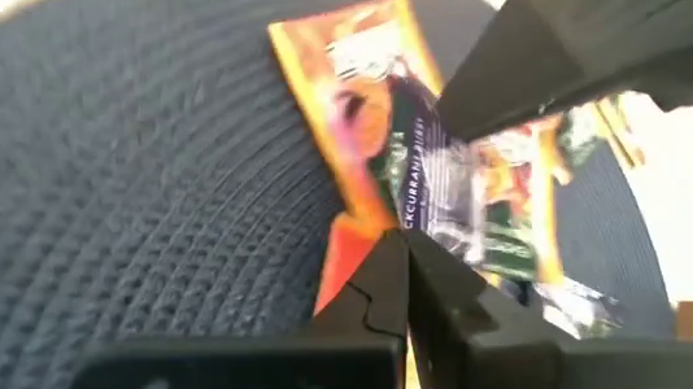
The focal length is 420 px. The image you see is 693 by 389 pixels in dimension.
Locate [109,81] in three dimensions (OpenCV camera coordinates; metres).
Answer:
(-0.055, -0.027, 0.097)

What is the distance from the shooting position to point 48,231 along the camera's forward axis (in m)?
0.086

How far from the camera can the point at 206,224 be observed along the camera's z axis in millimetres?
105

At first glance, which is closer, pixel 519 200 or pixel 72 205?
pixel 72 205

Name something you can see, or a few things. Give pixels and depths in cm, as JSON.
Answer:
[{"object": "orange blackcurrant packet", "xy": [375, 125], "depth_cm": 13.9}]

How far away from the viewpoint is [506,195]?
0.172 meters

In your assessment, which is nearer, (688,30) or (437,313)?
(437,313)

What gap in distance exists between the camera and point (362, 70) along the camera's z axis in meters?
0.140

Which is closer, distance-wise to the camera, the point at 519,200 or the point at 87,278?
the point at 87,278

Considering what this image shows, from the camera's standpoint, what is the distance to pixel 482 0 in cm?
20.1

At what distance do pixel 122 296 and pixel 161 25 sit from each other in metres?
0.067

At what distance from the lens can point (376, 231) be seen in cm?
13.5

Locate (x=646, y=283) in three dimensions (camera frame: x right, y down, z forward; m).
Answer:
(0.185, 0.055, 0.254)

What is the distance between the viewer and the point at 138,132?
0.099 meters

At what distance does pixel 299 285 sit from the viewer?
11.7 centimetres

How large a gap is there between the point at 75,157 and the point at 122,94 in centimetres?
1.8

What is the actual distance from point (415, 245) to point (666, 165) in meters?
0.325

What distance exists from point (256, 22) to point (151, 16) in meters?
0.030
